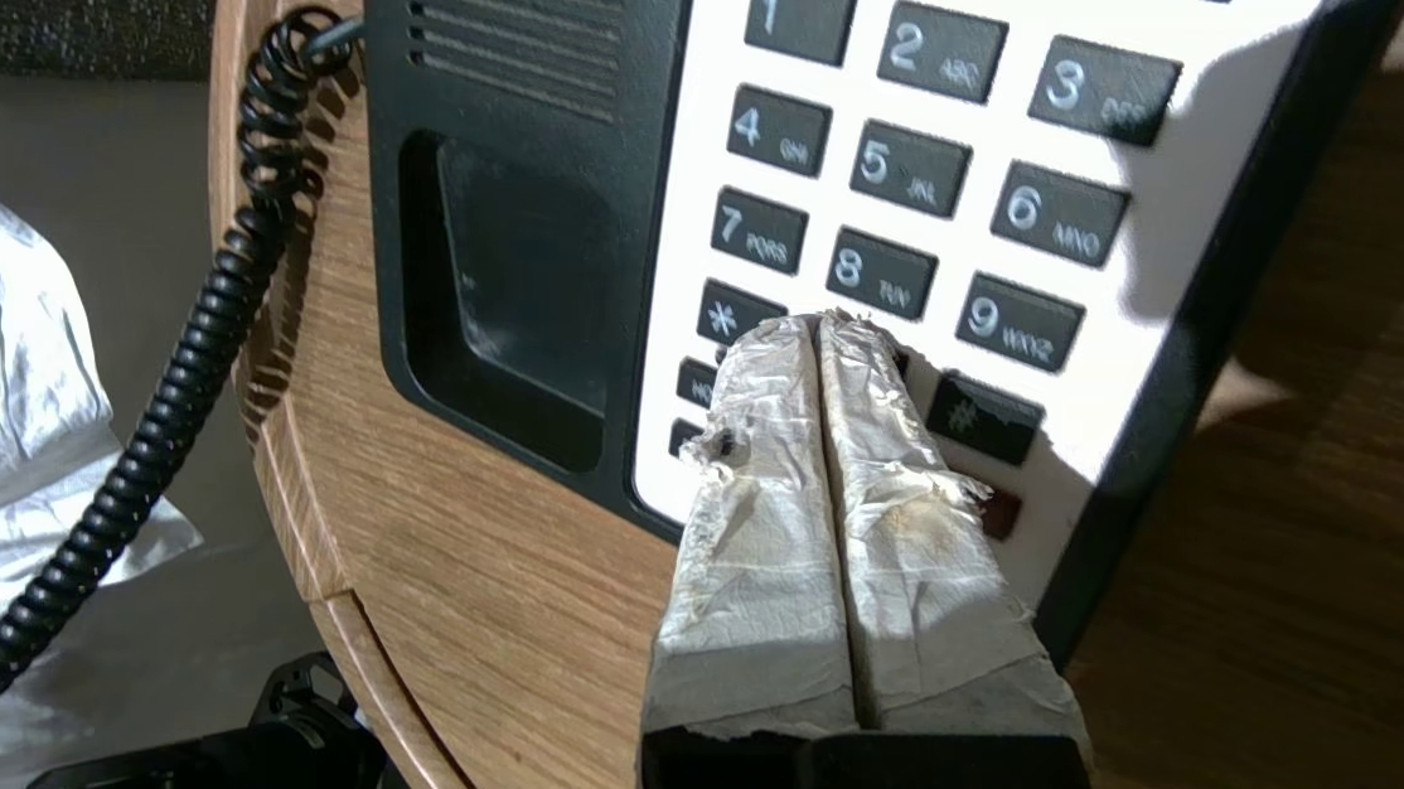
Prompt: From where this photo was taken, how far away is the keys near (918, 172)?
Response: 10.3 cm.

